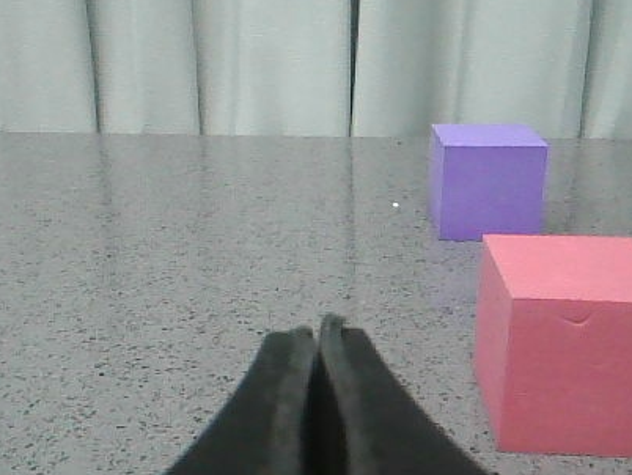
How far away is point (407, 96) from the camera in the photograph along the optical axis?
0.722 metres

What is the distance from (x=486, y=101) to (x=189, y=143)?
0.278 meters

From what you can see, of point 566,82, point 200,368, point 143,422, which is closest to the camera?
point 143,422

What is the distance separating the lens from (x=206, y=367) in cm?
33.0

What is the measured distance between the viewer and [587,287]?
0.262 metres

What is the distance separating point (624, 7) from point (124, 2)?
0.448 m

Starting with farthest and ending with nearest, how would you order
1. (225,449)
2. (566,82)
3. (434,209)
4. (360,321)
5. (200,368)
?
(566,82) → (434,209) → (360,321) → (200,368) → (225,449)

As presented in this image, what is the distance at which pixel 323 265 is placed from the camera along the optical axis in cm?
43.4

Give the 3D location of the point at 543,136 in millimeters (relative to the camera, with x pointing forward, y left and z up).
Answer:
(716, -211, 95)

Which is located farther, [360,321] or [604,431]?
[360,321]

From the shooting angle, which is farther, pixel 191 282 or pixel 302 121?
pixel 302 121

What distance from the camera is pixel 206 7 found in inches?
27.55

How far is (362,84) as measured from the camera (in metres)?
0.709

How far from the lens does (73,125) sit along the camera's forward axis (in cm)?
73.3

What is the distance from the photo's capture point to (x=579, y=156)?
0.656 m

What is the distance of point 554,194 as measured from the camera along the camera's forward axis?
558mm

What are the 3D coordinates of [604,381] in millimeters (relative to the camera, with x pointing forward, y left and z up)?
(264, -97, -48)

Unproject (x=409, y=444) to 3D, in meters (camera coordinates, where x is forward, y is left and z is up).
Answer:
(0.084, -0.010, -0.022)

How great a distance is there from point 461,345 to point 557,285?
0.093 meters

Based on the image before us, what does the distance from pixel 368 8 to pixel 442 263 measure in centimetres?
33.1

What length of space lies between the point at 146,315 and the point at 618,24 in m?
0.519

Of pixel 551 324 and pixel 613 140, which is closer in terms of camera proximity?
pixel 551 324

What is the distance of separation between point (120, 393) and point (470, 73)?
1.648 ft
